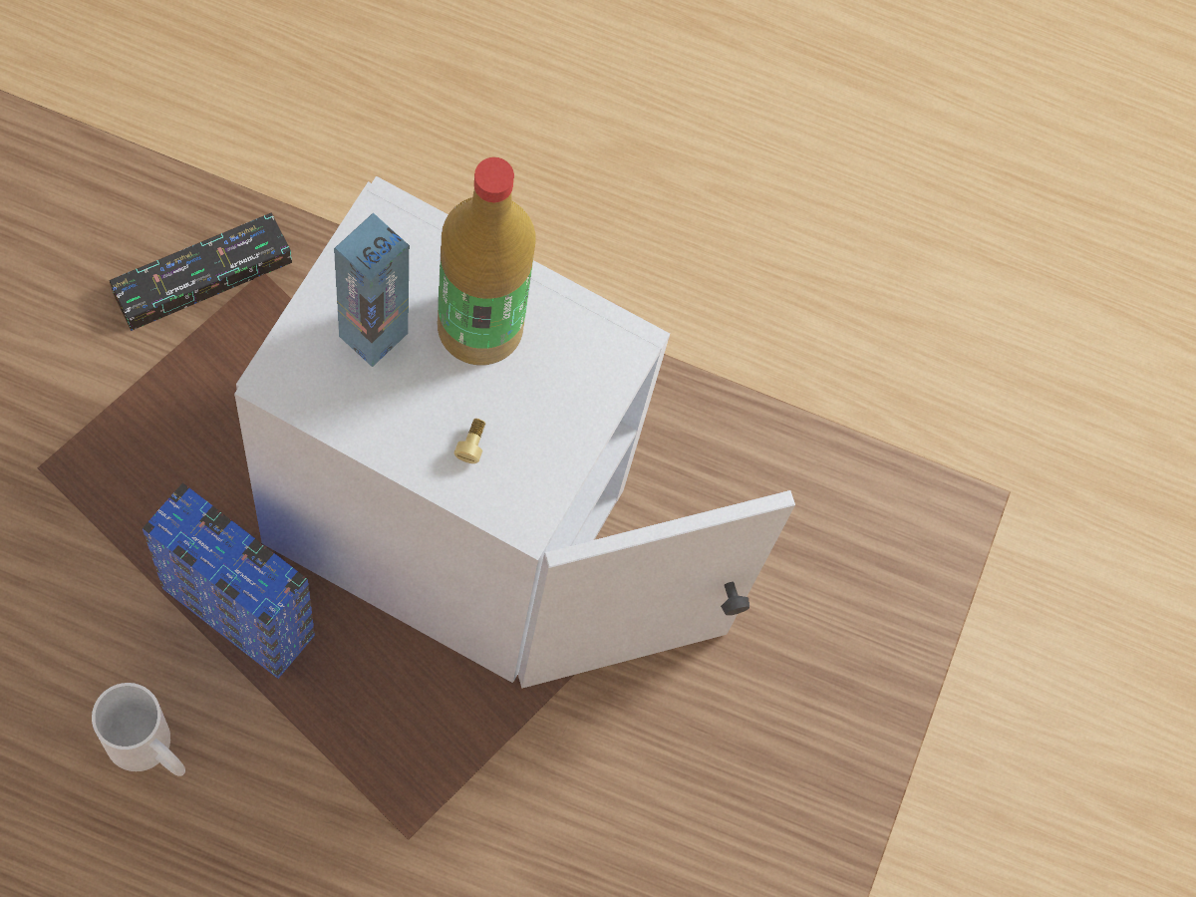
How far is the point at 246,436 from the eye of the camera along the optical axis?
2.113 metres

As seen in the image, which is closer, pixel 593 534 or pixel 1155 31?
pixel 593 534

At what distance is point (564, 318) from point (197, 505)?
1.378ft

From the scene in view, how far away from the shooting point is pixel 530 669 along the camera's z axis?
2335mm

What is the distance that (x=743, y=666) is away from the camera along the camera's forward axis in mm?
2439

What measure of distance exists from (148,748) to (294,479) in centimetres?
33.0

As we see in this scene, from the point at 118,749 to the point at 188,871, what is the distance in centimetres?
15.7

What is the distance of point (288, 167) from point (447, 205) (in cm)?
24.0

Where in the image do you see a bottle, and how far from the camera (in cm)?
(485,269), 186.0 cm

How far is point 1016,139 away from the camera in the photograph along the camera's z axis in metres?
3.569

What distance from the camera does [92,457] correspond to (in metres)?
2.453

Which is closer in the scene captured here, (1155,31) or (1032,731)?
(1032,731)

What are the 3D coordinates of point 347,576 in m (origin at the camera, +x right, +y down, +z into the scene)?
(-0.254, 0.130, 2.375)

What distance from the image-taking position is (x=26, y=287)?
8.239ft

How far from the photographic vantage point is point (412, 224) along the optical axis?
6.835 ft

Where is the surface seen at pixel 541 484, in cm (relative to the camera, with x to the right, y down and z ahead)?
(-4.8, 3.1, 201.4)

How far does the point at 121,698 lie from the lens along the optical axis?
2311 mm

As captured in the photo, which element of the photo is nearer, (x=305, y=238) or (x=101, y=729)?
(x=101, y=729)
